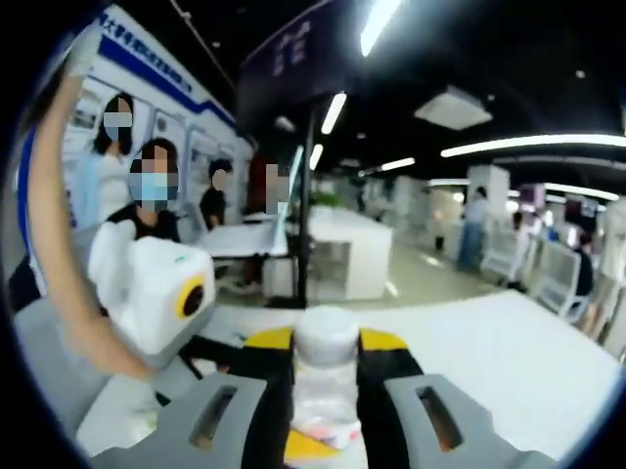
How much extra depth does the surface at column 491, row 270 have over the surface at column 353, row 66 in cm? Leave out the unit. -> 156.2
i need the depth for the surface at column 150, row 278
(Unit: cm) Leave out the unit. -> 7.7
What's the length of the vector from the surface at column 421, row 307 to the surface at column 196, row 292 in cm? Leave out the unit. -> 57.2
